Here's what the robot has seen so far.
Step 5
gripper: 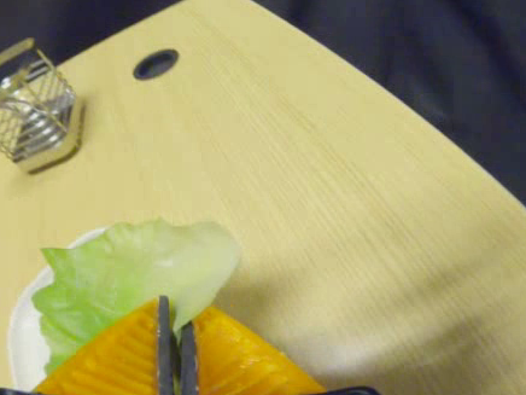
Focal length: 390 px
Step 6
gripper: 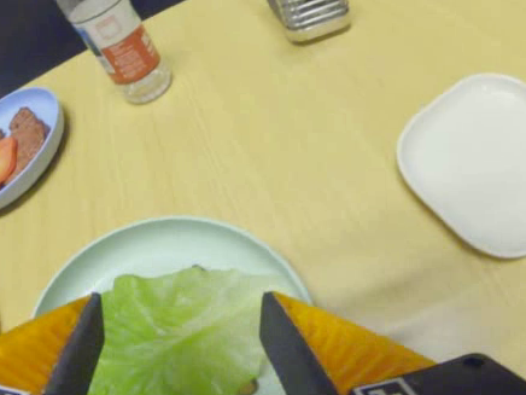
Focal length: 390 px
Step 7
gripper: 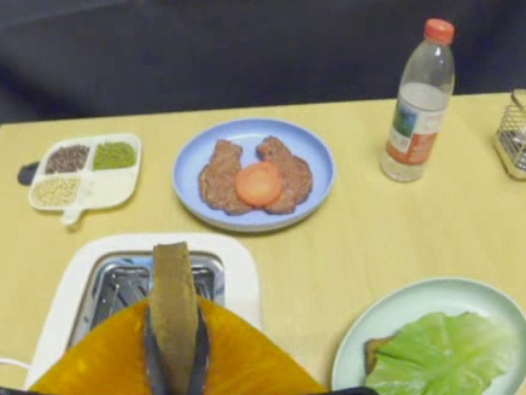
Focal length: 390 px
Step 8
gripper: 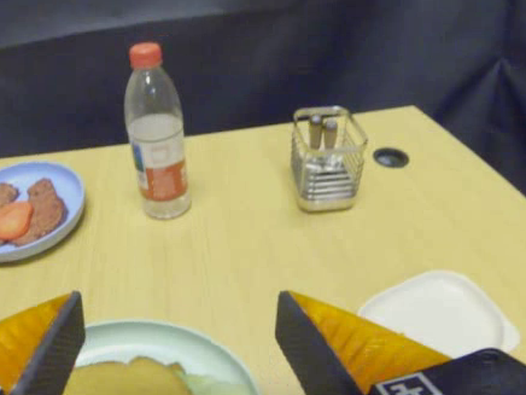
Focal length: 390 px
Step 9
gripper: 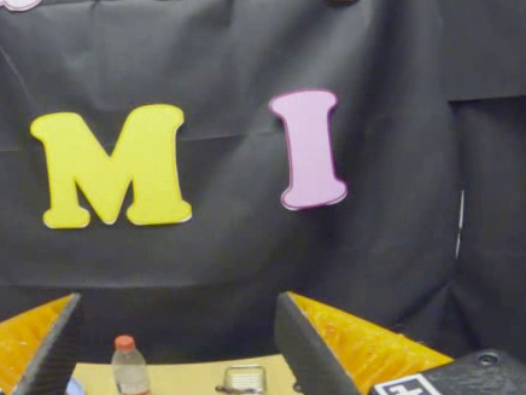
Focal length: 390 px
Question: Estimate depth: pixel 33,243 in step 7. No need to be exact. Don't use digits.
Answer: forty centimetres

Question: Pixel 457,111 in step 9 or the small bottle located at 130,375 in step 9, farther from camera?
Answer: pixel 457,111 in step 9

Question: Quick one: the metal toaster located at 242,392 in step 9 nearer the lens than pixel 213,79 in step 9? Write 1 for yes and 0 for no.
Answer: 1

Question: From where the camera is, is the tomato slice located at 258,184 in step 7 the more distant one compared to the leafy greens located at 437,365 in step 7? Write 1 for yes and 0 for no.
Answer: 1

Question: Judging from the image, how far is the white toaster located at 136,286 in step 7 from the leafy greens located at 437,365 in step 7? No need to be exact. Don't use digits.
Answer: twenty-seven centimetres

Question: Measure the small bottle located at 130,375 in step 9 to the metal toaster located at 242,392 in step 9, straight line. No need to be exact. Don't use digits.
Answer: nineteen centimetres

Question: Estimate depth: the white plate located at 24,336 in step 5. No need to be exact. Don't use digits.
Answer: twenty-one centimetres

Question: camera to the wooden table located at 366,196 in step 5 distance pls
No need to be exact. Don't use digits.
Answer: twenty-three centimetres

